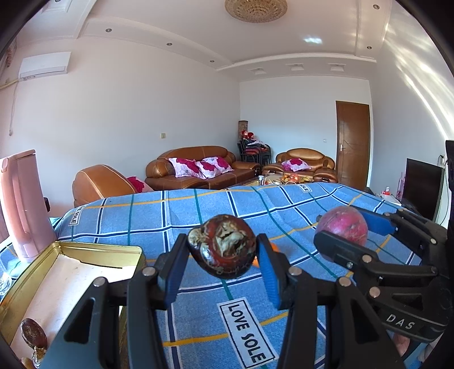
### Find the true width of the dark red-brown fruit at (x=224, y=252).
Approx. 4 cm.

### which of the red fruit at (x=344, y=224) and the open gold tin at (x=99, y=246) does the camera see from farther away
The open gold tin.

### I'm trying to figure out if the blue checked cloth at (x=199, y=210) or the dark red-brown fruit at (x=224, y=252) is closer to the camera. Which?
The dark red-brown fruit.

